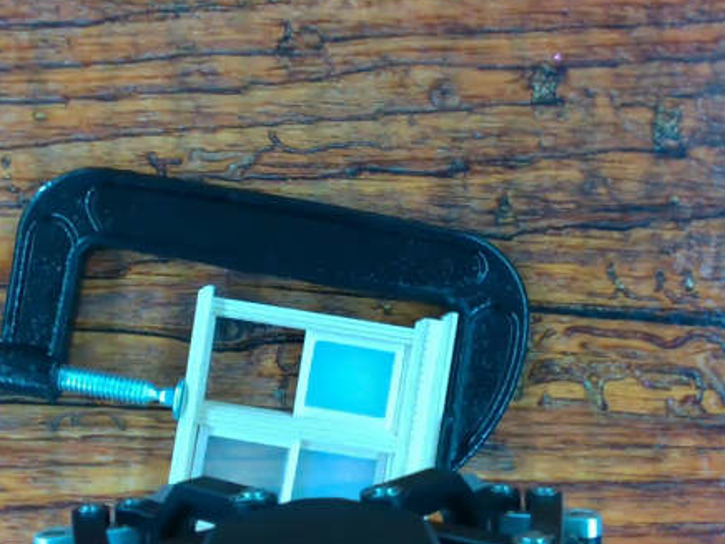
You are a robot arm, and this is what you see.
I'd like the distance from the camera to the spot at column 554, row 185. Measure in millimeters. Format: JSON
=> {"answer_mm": 445}
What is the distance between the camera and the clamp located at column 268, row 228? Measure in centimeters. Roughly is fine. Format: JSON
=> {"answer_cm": 42}
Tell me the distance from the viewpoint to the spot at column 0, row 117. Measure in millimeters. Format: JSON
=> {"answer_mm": 426}
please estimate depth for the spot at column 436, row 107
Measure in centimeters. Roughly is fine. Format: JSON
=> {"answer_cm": 44}
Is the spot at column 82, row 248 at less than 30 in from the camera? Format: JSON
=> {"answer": true}
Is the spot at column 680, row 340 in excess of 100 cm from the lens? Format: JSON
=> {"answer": false}
